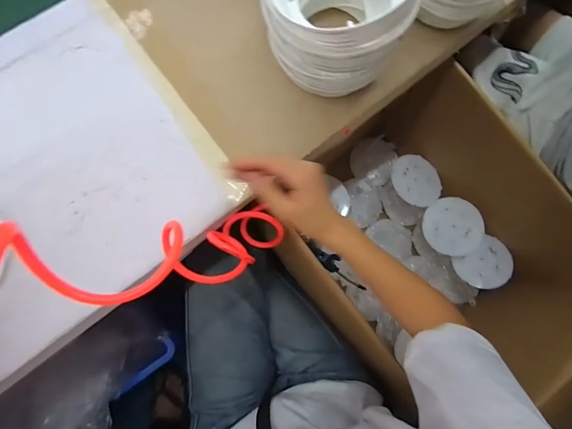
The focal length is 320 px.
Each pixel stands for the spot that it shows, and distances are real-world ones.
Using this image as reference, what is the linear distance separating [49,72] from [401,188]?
2.091 feet

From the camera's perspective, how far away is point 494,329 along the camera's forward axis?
0.700 metres

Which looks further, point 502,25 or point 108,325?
point 108,325

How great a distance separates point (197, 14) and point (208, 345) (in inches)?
19.52

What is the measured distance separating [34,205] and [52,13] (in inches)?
9.65

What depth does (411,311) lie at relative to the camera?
37.2 cm

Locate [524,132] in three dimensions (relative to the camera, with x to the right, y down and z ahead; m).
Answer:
(0.487, -0.167, 0.610)

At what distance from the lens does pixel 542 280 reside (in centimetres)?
60.3

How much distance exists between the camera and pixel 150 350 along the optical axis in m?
0.773

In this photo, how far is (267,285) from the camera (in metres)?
0.630

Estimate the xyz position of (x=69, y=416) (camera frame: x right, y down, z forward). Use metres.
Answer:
(-0.419, 0.398, 0.688)

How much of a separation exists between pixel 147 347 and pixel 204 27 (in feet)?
2.187

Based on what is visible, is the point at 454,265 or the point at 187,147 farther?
the point at 454,265

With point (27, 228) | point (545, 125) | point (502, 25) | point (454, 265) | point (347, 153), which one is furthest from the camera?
point (347, 153)

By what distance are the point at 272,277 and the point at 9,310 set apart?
370mm

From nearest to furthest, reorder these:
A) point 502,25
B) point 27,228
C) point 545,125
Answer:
point 27,228 < point 502,25 < point 545,125

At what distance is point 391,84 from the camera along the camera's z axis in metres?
0.429

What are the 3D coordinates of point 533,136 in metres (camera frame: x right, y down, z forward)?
(0.501, -0.159, 0.603)

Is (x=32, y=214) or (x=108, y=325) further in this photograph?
(x=108, y=325)

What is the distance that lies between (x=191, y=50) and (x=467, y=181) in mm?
625

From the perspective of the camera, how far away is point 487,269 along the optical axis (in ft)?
2.304

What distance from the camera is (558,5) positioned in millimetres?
800

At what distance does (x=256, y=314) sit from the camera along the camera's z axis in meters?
0.585
